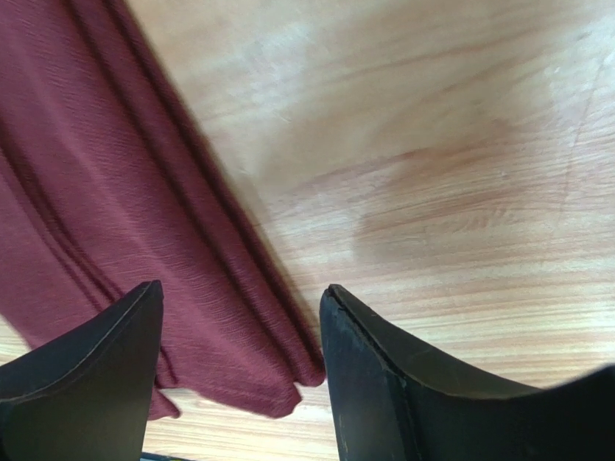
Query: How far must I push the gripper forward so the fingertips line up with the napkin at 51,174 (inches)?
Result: Approx. 2.5 in.
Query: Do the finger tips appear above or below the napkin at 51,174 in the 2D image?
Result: Below.
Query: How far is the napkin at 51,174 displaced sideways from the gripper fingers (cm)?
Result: Left: 7.8 cm.
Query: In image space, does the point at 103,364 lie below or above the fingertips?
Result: Below.
